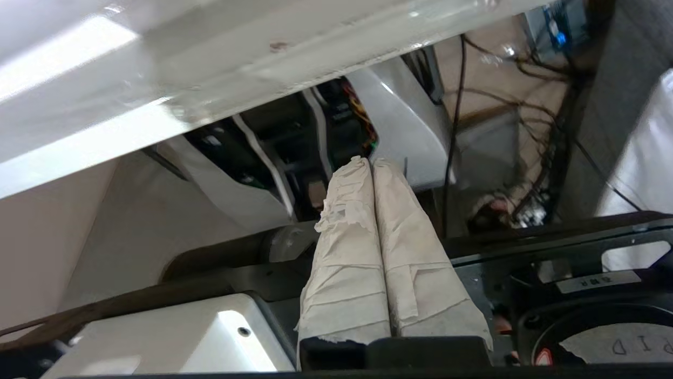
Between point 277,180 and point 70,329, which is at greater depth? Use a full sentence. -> Comparing how far point 277,180 and point 70,329 are from the camera, the farther is point 277,180.
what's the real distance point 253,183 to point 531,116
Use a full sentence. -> The segment joining point 253,183 and point 531,116 has a length of 75.7 cm.
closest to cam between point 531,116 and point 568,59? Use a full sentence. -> Measured from the camera, the closer of point 531,116 and point 568,59 is point 568,59.
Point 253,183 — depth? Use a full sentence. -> Seen from the camera, point 253,183 lies at a depth of 75.2 cm.
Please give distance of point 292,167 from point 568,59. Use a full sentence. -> Point 568,59 lies at a distance from point 292,167 of about 66.6 cm.
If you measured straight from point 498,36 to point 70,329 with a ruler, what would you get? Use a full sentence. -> A straight line from point 498,36 to point 70,329 would be 87.3 cm long.
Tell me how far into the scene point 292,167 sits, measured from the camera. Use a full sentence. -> From where the picture was taken, point 292,167 is about 70.0 cm away.
